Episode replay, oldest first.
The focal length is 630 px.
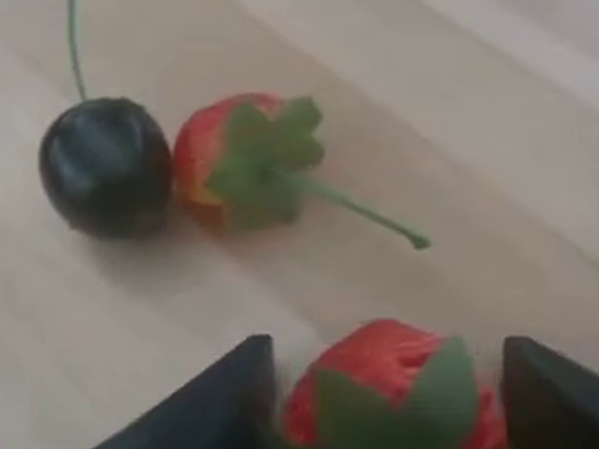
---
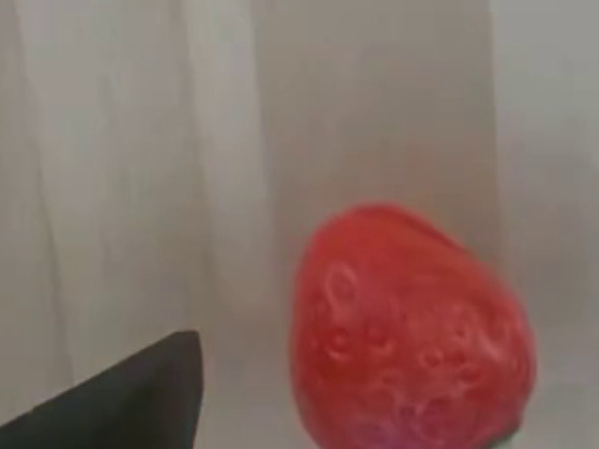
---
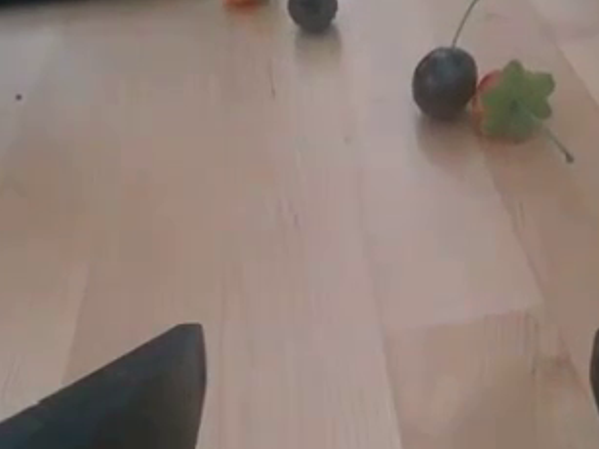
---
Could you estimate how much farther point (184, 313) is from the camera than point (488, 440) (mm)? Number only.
47
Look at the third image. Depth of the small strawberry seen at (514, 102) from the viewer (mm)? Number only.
219
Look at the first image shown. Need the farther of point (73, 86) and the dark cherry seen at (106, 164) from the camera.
point (73, 86)
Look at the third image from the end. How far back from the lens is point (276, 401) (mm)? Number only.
99
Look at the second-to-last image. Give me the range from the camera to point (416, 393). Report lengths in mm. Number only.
94
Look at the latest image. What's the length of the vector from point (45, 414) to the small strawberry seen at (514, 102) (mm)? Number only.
189
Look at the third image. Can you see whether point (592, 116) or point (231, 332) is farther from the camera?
point (592, 116)
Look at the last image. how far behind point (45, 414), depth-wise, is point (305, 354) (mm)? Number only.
100
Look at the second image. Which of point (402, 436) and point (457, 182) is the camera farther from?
point (457, 182)
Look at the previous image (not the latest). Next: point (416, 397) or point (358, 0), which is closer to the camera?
point (416, 397)
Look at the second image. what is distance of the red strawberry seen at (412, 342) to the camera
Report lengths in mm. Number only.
94
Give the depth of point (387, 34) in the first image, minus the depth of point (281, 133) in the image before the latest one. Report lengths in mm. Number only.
22
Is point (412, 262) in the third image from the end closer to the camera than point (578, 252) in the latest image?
yes
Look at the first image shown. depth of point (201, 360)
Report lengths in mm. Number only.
115
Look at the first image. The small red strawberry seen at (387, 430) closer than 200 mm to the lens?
yes
